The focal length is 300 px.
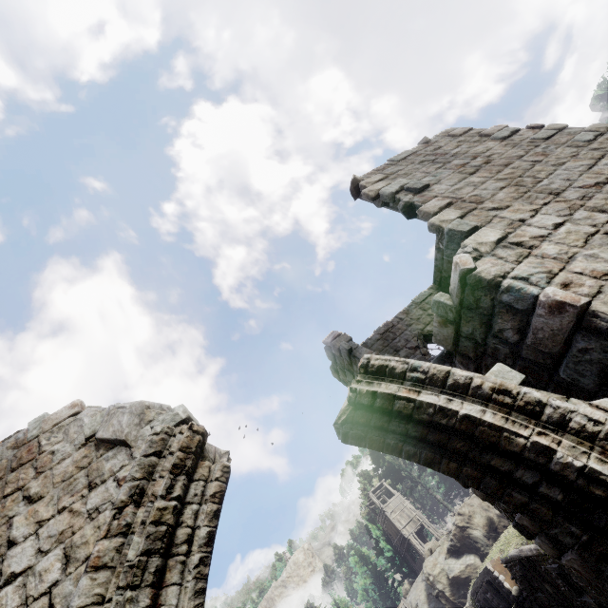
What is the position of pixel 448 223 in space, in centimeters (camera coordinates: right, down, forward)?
(233, -129, 488)

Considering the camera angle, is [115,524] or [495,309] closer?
[115,524]

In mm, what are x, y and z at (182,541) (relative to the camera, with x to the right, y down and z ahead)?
(-995, 1956, 2498)

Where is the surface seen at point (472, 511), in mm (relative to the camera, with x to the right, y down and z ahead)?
(14604, 17977, 26328)

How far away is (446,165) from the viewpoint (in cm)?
688

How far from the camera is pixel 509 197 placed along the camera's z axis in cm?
519

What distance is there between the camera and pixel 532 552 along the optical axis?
12.1 metres

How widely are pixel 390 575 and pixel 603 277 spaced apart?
69.4 meters

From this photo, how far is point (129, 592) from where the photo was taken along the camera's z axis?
209cm

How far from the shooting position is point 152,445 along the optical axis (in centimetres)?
286

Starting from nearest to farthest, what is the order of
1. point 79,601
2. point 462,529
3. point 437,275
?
point 79,601, point 437,275, point 462,529

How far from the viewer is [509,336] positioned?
4.02 meters

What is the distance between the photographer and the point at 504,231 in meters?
4.48

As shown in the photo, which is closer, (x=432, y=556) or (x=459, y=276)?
(x=459, y=276)

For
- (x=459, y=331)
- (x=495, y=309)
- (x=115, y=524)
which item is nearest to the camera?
(x=115, y=524)

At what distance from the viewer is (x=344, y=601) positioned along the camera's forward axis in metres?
53.5

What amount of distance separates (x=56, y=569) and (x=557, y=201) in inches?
291

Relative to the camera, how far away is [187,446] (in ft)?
9.59

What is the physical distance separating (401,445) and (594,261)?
3.23m

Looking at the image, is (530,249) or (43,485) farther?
(530,249)

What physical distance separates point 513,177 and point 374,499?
42.1m

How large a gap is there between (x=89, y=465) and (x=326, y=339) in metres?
6.99

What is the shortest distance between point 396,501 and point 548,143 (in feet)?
138
